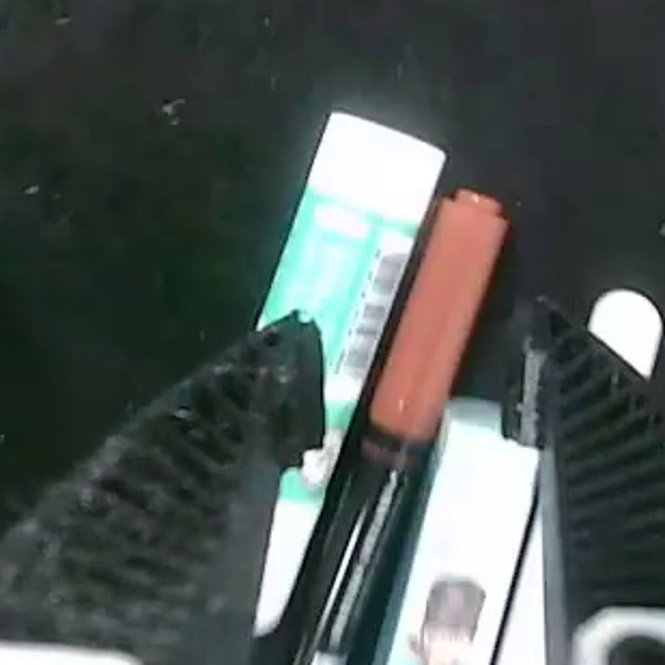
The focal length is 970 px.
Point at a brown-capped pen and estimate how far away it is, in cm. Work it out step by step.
Location: (437, 304)
Opposite edges: (359, 462), (418, 482)
Span in the image = √((418 - 359)² + (482 - 462)²) = 62 px
Actual span ≈ 1.0 cm
Depth = focal length · actual span / span in the image = 970 · 1.0 / 62 = 15.6 cm
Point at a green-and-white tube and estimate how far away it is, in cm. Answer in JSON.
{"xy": [356, 239], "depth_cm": 15.3}
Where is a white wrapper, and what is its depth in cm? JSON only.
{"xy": [450, 575], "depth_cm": 15.7}
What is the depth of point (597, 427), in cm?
10.7
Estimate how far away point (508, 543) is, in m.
0.16
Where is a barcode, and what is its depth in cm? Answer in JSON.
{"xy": [369, 304], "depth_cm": 15.5}
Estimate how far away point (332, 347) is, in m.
0.15
